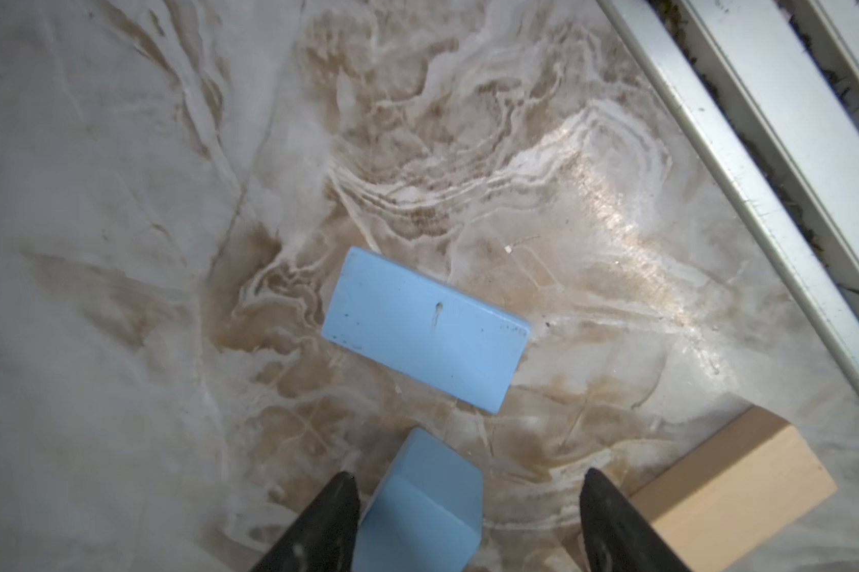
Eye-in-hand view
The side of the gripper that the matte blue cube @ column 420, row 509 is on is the left.
